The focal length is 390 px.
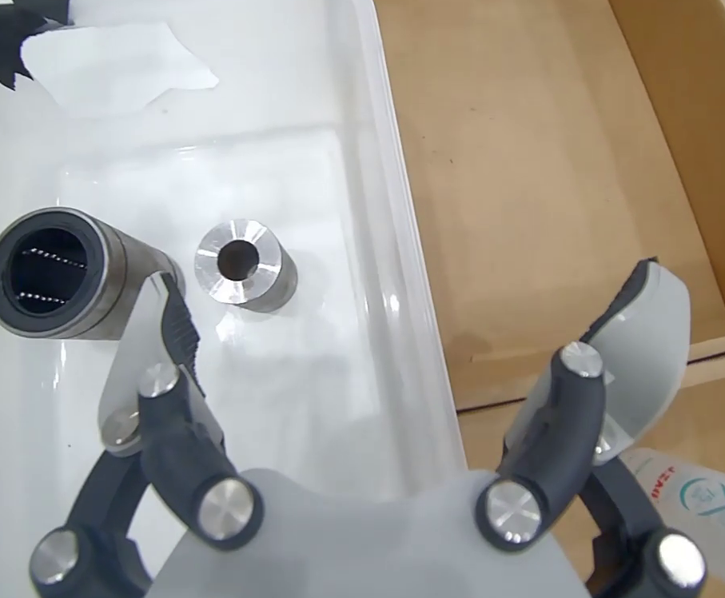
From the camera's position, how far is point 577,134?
0.224 m

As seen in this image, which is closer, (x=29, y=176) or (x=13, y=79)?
(x=13, y=79)

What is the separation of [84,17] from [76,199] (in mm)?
117

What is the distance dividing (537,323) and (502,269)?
36 mm

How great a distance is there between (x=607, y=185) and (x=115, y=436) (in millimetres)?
265

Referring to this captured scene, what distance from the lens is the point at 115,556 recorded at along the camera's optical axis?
0.077 meters

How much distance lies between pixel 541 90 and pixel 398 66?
9.7 centimetres

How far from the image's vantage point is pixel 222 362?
0.213 metres

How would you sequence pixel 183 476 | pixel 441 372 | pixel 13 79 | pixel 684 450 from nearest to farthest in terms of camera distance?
pixel 183 476
pixel 441 372
pixel 13 79
pixel 684 450

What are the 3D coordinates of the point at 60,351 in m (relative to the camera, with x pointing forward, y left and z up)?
(0.212, 0.162, -0.028)

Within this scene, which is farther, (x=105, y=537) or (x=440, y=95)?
(x=440, y=95)

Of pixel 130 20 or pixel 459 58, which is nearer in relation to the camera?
pixel 130 20

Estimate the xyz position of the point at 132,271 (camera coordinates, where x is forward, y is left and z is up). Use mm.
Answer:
(165, 98, 12)

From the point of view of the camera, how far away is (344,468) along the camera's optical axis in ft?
0.683

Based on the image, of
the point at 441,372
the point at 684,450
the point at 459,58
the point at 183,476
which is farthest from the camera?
the point at 459,58

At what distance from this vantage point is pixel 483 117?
0.740 feet

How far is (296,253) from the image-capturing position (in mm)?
219

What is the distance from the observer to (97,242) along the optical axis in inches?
5.88

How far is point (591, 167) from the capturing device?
0.729ft

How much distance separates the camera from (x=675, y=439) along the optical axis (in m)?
0.206

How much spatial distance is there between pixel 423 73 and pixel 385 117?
0.438 feet

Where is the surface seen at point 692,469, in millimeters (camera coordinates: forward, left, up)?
(159, -142, -75)

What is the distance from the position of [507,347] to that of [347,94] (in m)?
0.160
